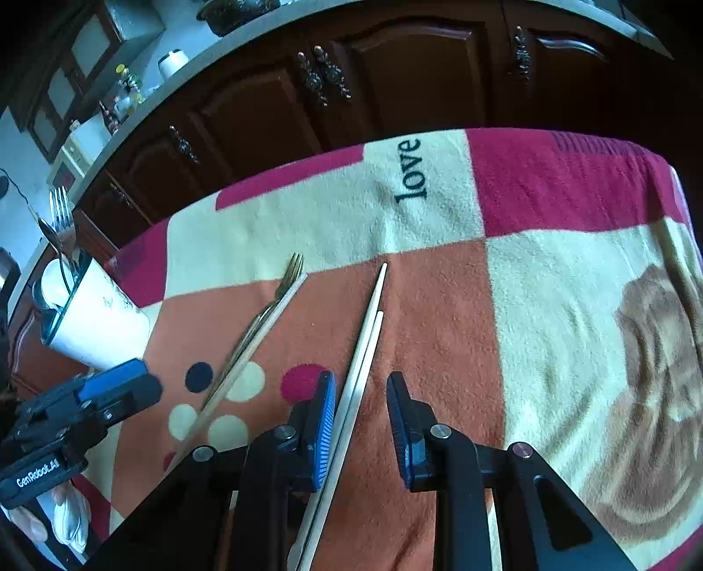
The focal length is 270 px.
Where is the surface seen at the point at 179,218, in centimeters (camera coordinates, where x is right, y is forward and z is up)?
(-21.4, 26.6, 11.4)

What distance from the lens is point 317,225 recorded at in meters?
0.214

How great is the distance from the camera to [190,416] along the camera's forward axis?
0.585 ft

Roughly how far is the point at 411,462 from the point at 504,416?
0.078 metres

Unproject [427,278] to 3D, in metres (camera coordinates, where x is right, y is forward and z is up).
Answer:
(0.048, 0.175, 0.022)

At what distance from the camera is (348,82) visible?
0.414 metres

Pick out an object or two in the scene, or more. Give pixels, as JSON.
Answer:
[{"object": "fork", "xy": [60, 210]}, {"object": "holder", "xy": [95, 327]}]

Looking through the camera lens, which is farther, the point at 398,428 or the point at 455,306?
the point at 455,306

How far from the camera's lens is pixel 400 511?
110 mm

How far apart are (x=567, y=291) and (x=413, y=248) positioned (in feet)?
0.372

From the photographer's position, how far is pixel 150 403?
0.373 ft

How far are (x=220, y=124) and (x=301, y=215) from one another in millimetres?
557

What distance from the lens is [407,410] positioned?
0.093m

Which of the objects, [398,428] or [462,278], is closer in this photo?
[398,428]

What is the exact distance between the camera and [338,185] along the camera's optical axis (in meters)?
0.204

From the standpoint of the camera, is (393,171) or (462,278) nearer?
(462,278)

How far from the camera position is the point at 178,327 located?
23.9 cm

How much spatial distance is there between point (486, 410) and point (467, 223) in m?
0.125
